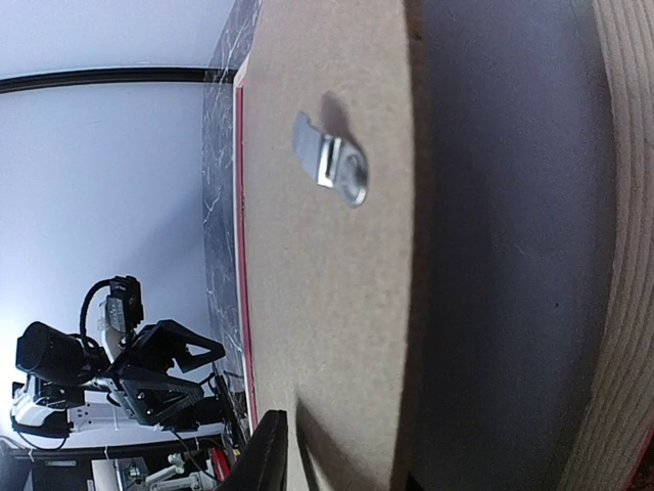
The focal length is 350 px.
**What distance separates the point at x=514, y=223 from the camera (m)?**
I'd estimate 0.085 metres.

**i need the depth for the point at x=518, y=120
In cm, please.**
It's about 8.0 centimetres away.

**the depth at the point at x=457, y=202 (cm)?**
About 10.4 centimetres.

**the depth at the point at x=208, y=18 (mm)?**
Close to 520 millimetres.

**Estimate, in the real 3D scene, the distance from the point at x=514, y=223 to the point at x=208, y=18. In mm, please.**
My estimate is 643 millimetres.

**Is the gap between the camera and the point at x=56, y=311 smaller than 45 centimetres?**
No.

